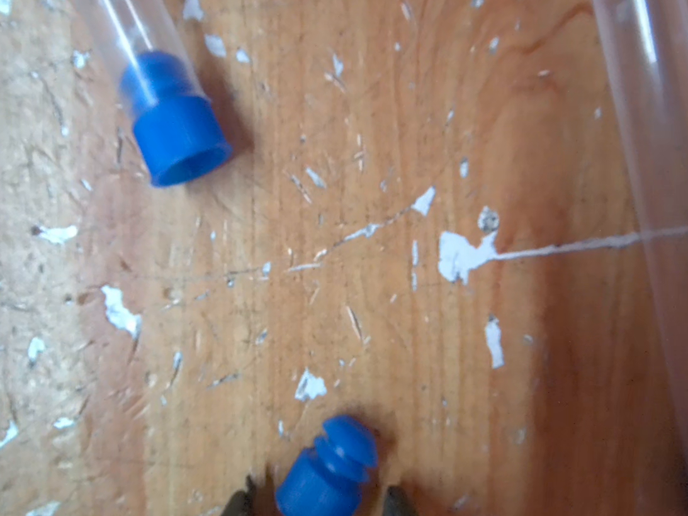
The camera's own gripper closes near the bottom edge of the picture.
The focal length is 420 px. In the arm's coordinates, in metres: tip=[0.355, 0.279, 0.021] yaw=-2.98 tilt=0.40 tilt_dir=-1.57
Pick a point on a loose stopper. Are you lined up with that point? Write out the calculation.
Loose stopper: pixel (325, 485)
Going straight down, the gripper lands at: (321, 512)
Gap right in the image ≈ 0.001 m
Gap up in the image ≈ 0.011 m
Image right, in the arm's axes = (cos(yaw), sin(yaw)) = (cos(-2.98), sin(-2.98)) = (-0.987, -0.161)
Image up, in the arm's axes = (-sin(yaw), cos(yaw)) = (0.161, -0.987)
Move = gap right * image right + gap up * image up = 0.001 * (-0.987, -0.161) + 0.011 * (0.161, -0.987) = (0.001, -0.011) m
New position = tip + move = (0.355, 0.279) + (0.001, -0.011) = (0.356, 0.268) m
Length of the move = sqrt(0.001^2 + (-0.011)^2) = 0.011 m
Lined up (within 0.02 m)? 0.011 < 0.02, so yes
